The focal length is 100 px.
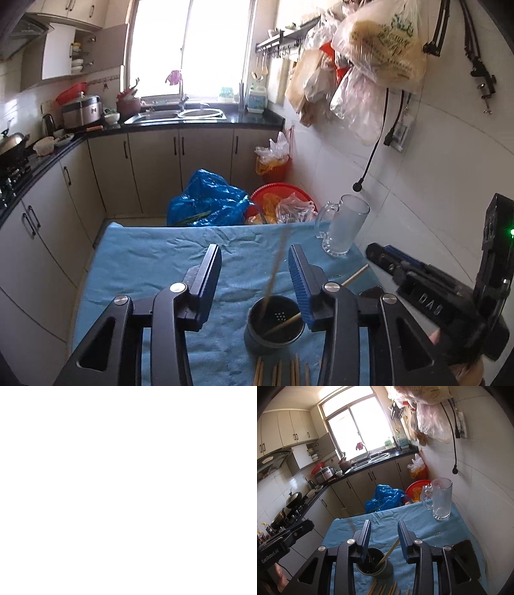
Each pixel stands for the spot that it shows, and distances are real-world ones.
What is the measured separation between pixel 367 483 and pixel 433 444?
1.039 meters

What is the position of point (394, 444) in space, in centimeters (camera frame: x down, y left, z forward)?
(-92.0, -19.4, 157.0)

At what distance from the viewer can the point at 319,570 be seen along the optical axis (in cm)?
4.2

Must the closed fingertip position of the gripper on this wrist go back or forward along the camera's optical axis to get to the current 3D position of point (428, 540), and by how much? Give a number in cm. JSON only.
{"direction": "forward", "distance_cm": 16.7}

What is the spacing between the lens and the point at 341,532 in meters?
0.485

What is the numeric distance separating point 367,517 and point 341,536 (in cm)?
17.7

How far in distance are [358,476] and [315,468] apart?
974mm

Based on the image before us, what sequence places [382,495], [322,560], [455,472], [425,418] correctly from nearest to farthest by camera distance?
[322,560], [425,418], [455,472], [382,495]

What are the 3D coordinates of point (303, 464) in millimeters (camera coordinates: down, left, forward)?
(-532, 1309, 1134)

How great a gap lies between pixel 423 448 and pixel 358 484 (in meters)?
1.019

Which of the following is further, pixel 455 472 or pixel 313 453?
pixel 313 453

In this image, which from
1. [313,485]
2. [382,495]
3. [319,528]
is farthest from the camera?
[313,485]

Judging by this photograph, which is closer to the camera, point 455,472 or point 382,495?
point 455,472

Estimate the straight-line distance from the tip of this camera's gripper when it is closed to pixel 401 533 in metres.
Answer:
0.035

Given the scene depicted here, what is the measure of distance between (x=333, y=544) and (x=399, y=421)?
173.7 centimetres

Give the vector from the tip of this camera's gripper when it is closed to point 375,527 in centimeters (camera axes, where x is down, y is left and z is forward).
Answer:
(10.6, 3.8, 30.7)

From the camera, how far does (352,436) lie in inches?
62.25

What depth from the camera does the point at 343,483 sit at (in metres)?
1.424

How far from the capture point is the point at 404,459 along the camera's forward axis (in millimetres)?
1197

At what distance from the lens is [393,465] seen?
1254 millimetres

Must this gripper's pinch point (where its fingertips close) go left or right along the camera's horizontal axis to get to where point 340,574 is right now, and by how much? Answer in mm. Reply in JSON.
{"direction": "left", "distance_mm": 28}

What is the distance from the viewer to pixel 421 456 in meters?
1.061

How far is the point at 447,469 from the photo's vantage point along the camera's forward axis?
0.558m

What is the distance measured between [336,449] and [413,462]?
1.554m

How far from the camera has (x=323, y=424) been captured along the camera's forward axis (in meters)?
1.292

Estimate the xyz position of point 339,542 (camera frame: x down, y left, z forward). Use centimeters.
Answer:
(22.7, 22.0, 42.5)

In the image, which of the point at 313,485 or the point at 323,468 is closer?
the point at 323,468
